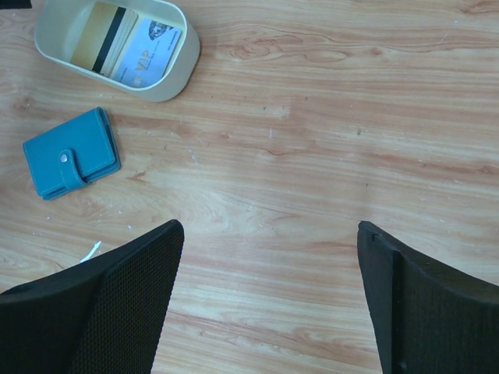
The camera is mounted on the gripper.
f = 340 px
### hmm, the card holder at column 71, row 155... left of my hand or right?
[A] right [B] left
[B] left

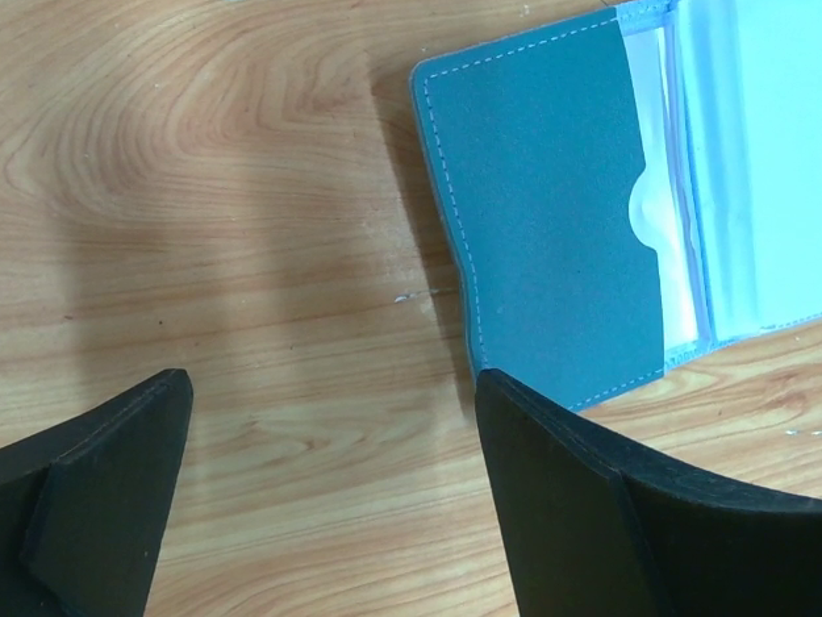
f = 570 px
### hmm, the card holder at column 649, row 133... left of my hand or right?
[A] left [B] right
[B] right

